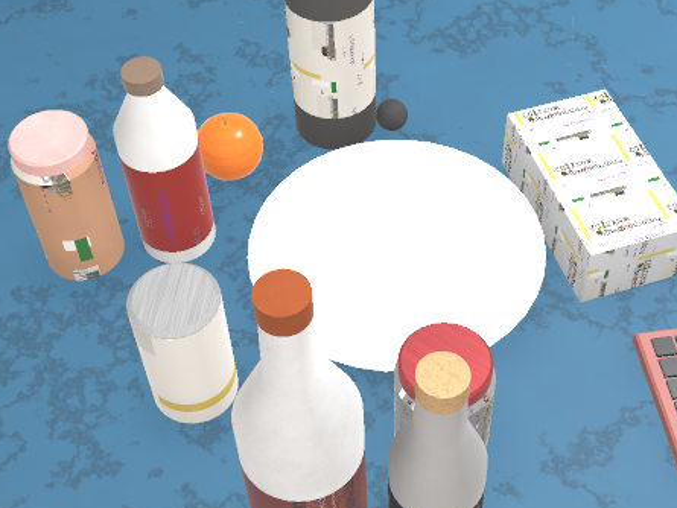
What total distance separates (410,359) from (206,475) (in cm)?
18.6

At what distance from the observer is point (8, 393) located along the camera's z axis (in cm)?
88.2

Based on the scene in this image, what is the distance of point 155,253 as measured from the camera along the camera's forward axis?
95.4 cm

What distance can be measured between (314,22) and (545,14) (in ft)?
1.070

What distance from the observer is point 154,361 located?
794 mm

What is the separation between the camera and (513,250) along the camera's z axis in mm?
934

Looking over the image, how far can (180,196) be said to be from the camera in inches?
35.31

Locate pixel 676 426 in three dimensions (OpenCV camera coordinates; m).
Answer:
(0.248, 0.127, 0.825)

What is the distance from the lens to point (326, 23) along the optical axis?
918mm

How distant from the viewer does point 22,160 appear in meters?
0.840

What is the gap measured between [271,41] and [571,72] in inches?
11.80

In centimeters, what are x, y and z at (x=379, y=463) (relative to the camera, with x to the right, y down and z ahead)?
(3.0, 15.5, 83.1)

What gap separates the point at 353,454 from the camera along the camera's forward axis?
642 millimetres

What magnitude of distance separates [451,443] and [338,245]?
1.144 feet
